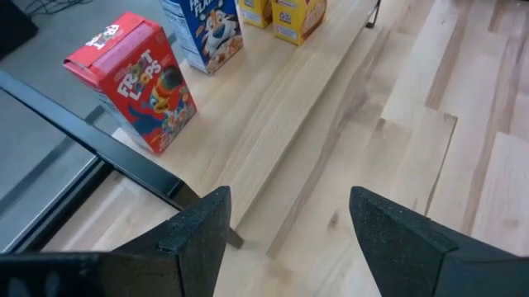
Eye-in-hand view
To approach the red box at (124, 64), should a gripper at the image's centre head right or left in the picture?
left
Of the two sideways gaps around the red box at (124, 64), is the gap to the left border the smaller one?
yes
